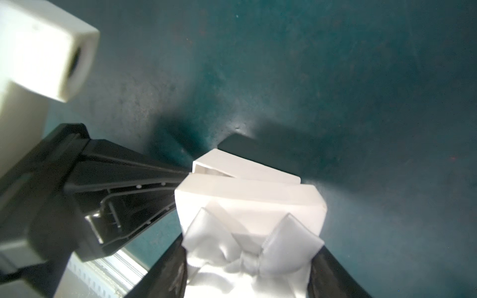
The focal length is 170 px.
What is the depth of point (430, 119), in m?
0.094
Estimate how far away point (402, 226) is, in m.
0.111
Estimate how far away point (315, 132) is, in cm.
11.5
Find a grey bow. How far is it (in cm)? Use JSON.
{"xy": [290, 246], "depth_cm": 7.0}
